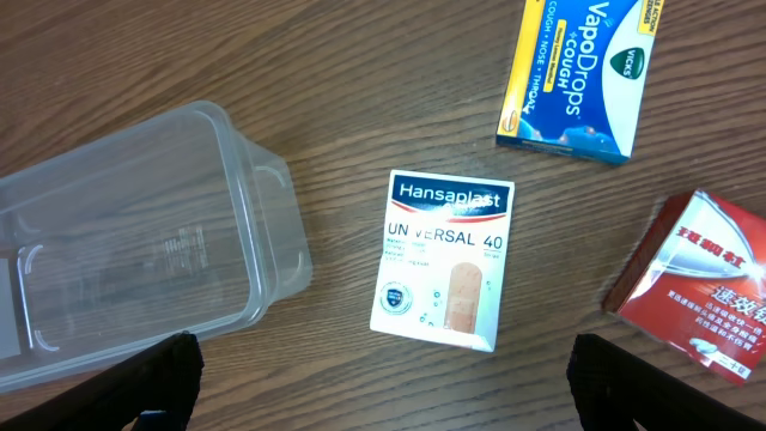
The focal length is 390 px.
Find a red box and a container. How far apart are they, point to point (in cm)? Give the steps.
Red box: at (687, 293), depth ≈ 21.7 cm
Container: at (152, 237), depth ≈ 34.2 cm
Offset across the image ≈ 37.6 cm
Depth offset = 34.2 - 21.7 = 12.5 cm
Distance = √(offset across the image² + depth offset²) = √(37.6² + 12.5²) = 39.6 cm
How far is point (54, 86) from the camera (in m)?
0.383
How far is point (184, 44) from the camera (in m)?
0.350
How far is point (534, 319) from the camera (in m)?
0.264
